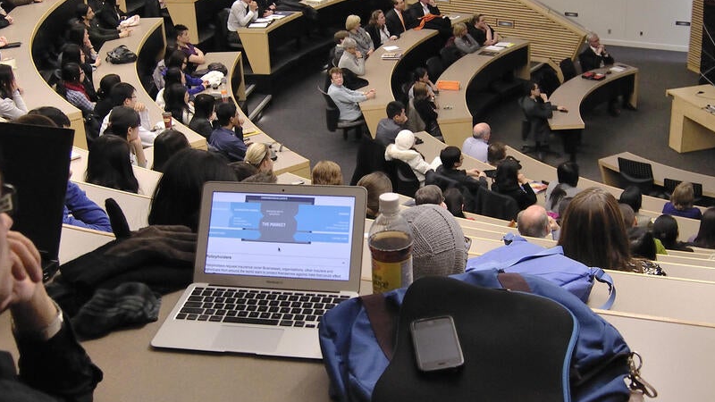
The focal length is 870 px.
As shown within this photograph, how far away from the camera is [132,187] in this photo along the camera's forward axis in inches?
164

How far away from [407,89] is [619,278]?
8423mm

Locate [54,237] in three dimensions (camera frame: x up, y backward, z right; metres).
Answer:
(-0.08, -1.93, -0.66)

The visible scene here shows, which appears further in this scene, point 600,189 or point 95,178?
point 95,178

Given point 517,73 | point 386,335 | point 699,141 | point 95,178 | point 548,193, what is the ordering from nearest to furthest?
point 386,335
point 95,178
point 548,193
point 699,141
point 517,73

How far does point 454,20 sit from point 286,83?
273 centimetres

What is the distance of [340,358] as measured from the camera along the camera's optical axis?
61.0 inches

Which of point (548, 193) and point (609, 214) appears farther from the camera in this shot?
point (548, 193)

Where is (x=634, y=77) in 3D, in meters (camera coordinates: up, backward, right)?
(1.56, -10.86, 3.49)

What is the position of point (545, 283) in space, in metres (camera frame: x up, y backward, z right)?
(-0.16, -1.68, 0.36)

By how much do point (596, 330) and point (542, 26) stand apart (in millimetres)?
12007

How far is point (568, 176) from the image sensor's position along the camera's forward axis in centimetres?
689

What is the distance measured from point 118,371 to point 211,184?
54 cm

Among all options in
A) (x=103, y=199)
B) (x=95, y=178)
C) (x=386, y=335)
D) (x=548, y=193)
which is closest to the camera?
(x=386, y=335)

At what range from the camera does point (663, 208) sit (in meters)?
6.93

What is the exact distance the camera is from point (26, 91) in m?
6.56

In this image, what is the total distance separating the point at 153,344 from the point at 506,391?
0.72m

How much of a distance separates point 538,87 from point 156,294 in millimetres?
8145

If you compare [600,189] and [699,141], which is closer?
[600,189]

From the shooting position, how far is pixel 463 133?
8.90 m

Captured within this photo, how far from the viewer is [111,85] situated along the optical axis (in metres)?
7.27

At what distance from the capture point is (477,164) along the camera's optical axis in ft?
25.4

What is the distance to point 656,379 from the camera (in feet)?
5.15
